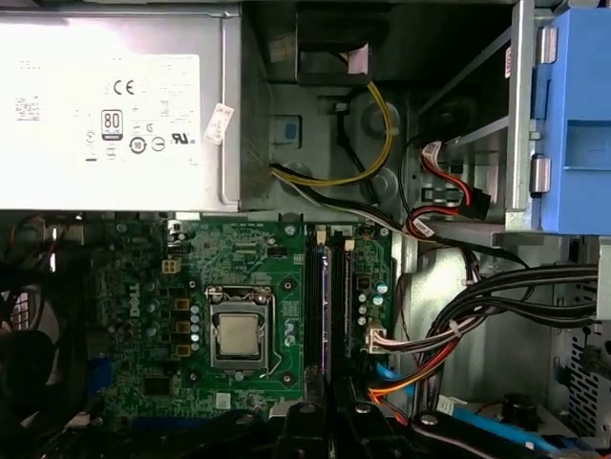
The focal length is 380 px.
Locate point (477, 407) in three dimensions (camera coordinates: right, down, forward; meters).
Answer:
(0.140, 0.139, 0.301)

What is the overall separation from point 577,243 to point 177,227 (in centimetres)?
31.4

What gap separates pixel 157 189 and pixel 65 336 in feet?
0.497

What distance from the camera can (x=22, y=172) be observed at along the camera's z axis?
15.1 centimetres

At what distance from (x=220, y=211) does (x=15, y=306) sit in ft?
0.477

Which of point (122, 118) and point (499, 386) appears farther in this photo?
point (499, 386)

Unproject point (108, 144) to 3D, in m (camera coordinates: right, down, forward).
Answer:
(-0.078, -0.036, 0.150)

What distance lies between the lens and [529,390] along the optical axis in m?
0.319

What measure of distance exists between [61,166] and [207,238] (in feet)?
0.488

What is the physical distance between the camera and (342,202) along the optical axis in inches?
11.44

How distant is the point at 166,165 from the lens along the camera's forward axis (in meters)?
0.150

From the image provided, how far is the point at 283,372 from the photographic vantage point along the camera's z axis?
30.0 cm

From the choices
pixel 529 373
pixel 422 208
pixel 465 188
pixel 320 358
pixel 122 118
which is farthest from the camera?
pixel 529 373

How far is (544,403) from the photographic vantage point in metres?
0.319

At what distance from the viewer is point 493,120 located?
0.576 ft

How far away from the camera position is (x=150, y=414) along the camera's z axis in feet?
0.997

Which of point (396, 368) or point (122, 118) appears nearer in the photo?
point (122, 118)

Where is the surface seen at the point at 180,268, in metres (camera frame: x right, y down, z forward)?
(-0.097, 0.026, 0.296)

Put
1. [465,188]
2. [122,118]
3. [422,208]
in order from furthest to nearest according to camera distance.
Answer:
[422,208] > [465,188] > [122,118]

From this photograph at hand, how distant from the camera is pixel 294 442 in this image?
85 mm

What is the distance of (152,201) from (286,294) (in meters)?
0.164

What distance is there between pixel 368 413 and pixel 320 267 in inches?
7.49

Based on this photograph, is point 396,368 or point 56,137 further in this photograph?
point 396,368
